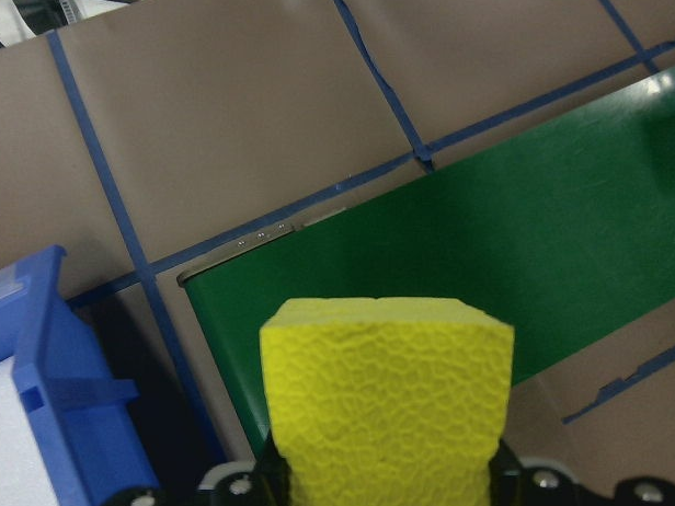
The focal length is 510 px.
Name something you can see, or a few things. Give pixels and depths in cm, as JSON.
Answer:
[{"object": "belt", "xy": [510, 273], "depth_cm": 33.2}, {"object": "yellow block", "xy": [384, 409], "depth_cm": 13.0}]

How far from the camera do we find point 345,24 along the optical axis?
0.455 m

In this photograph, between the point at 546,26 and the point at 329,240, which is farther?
the point at 546,26

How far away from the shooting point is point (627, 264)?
1.111 feet

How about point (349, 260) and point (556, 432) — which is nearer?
point (349, 260)

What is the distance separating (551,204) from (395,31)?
22.1cm

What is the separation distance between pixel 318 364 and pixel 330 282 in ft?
0.648

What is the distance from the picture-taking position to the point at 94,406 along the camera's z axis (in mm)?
289

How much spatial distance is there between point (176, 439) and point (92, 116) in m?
0.270

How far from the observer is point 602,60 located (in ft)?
1.508

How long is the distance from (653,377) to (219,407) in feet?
1.081

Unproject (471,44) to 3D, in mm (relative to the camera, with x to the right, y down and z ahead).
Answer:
(121, -189, 457)

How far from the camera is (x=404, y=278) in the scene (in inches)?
12.91

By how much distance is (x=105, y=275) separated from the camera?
0.390 m

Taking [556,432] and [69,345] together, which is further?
[556,432]

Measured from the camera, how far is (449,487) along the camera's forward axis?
0.433ft

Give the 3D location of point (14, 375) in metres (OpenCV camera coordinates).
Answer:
(-0.150, 0.057, 0.236)

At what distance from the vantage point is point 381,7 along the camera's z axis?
1.515 feet
